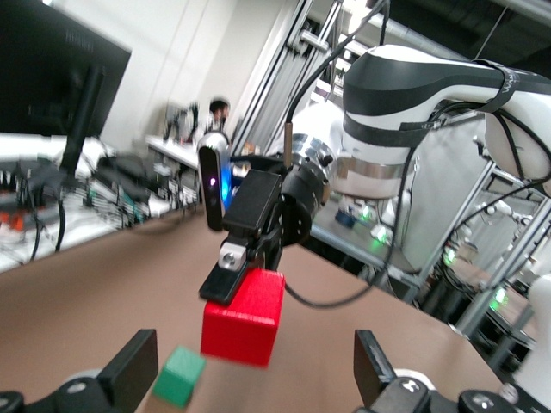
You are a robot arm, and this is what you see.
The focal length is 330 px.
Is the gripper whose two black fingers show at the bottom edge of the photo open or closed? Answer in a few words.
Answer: It is open.
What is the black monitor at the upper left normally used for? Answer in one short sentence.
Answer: It is used to display images and information from a computer.
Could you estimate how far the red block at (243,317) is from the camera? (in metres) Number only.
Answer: 0.265
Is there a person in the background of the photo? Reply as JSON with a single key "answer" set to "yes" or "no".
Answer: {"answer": "yes"}
